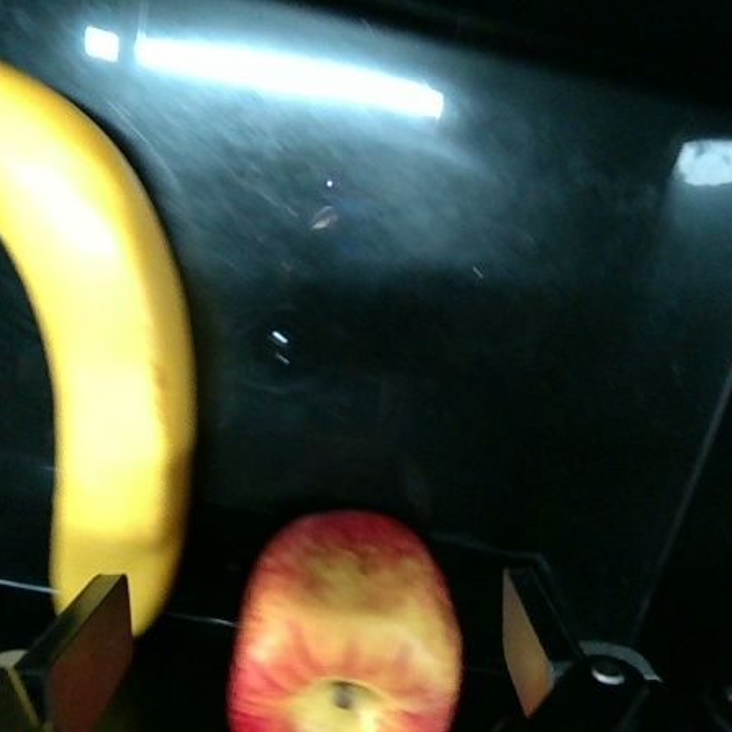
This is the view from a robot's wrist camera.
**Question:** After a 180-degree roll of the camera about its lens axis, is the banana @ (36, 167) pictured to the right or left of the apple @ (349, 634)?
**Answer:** right

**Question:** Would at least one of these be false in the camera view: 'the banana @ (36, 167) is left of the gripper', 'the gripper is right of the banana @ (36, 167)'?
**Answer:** no

